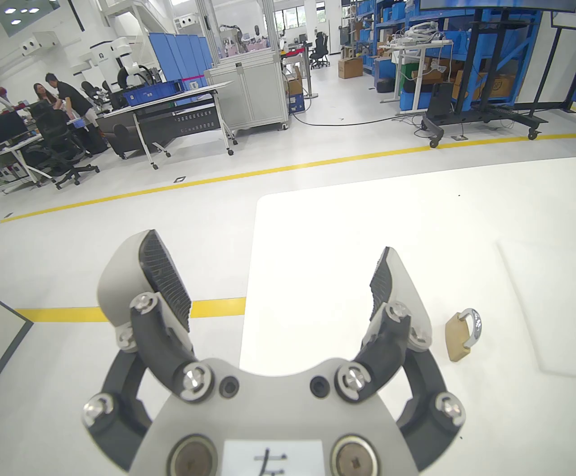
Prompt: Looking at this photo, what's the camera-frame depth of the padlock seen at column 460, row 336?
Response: 218 millimetres or so.

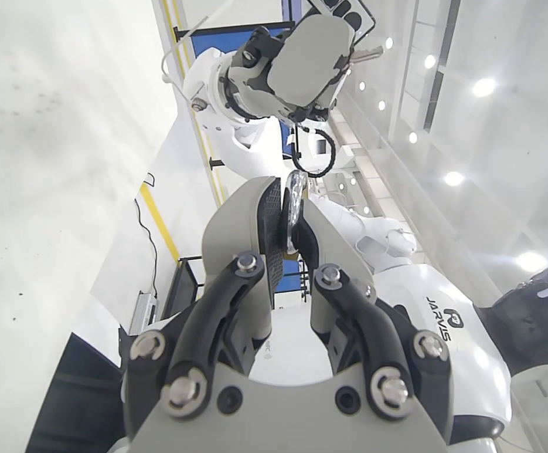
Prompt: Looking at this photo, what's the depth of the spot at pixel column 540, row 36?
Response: 2842 millimetres or so.

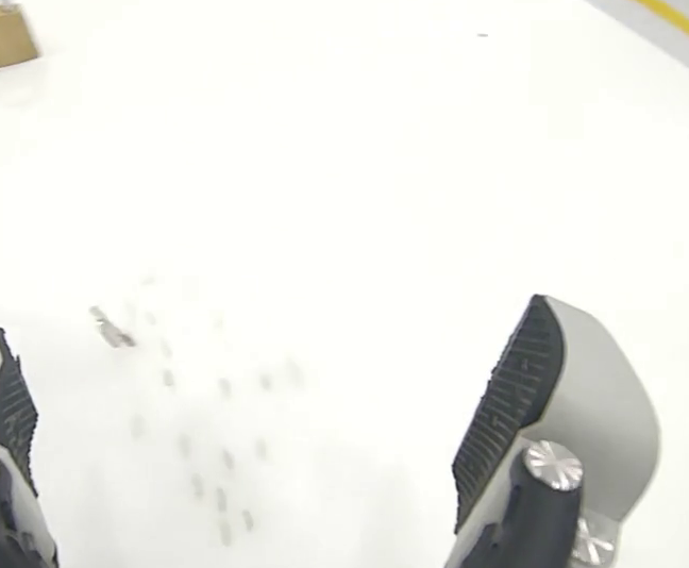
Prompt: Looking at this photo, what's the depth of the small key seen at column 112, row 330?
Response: 209 millimetres or so.

